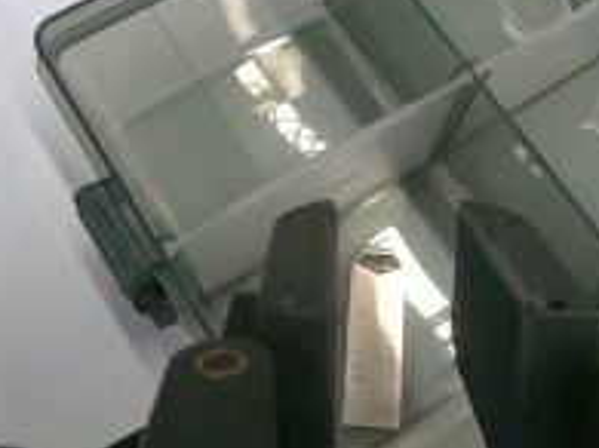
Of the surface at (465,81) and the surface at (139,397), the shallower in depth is the surface at (465,81).
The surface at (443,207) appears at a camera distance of 6 inches.
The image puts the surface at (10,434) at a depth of 6 inches.
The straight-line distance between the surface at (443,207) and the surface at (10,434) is 4 inches.
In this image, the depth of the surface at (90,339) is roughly 6 inches.
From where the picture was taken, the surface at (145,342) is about 6 inches away.
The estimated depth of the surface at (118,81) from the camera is 6 inches.
